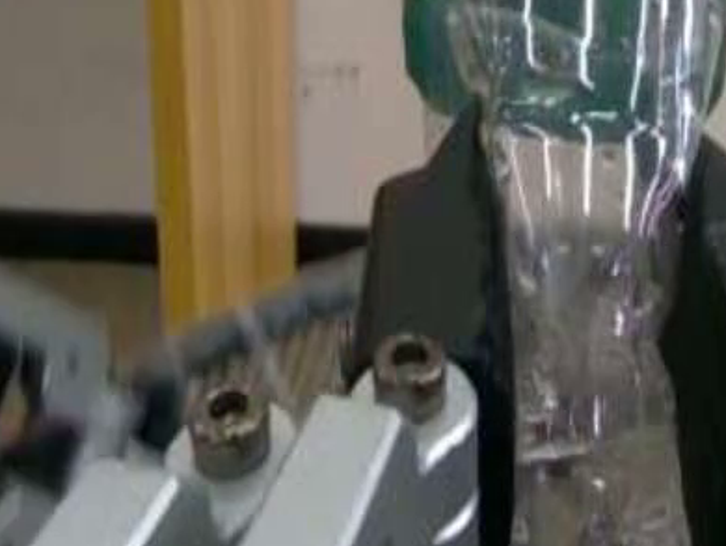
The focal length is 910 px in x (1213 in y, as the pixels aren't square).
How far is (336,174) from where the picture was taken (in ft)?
3.363

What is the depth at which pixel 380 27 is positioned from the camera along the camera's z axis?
0.972 metres

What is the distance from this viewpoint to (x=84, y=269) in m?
1.092

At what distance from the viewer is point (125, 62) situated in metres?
1.015

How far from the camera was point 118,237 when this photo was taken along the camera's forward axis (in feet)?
3.548

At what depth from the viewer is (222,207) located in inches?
27.07

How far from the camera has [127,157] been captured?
3.454 feet

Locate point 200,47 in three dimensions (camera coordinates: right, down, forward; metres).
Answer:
(-0.106, -0.115, 0.623)

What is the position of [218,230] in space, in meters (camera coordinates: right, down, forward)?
(-0.101, -0.025, 0.684)

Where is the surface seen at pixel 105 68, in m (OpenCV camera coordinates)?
(-0.273, -0.170, 1.020)

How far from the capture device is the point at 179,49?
0.597m

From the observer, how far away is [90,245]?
108.8 centimetres
